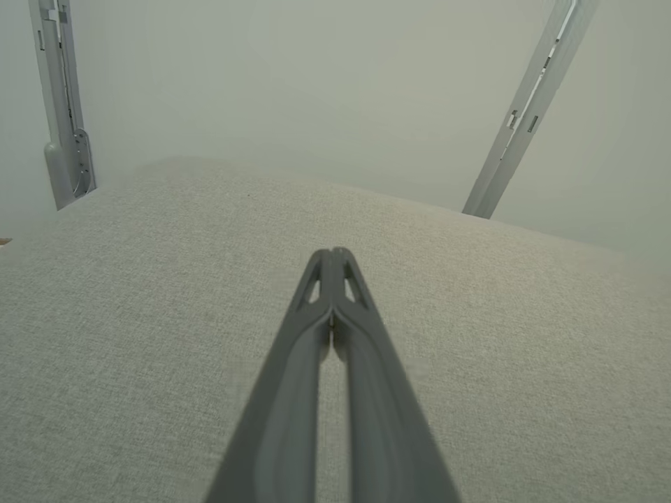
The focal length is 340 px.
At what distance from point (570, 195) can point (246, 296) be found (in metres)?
0.82

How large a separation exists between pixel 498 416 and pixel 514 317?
0.11 meters

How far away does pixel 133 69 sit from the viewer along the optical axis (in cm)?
70.2

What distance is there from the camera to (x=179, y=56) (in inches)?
26.95

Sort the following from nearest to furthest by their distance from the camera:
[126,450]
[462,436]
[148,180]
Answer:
[126,450] → [462,436] → [148,180]

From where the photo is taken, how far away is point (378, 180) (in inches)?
31.84

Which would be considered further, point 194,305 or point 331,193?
point 331,193

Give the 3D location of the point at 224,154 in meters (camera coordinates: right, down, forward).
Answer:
(-0.264, -0.234, 0.794)

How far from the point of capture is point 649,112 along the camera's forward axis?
691 millimetres

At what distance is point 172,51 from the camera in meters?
0.68

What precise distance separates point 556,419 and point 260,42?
2.464 ft

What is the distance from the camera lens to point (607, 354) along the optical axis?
0.31 m

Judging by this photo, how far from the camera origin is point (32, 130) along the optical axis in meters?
0.61

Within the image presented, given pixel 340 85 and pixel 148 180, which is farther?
pixel 340 85

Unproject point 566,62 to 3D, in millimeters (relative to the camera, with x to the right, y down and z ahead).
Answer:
(446, -366, 656)

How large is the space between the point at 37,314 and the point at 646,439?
1.455 ft

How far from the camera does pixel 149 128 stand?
772 mm

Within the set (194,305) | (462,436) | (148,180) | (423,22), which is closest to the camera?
(462,436)

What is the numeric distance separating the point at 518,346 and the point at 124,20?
88.5 centimetres

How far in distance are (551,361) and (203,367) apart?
0.898ft

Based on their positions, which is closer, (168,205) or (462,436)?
(462,436)

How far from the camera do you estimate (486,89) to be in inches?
27.27

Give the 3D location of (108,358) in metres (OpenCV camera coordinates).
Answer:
(-0.145, 0.068, 0.209)
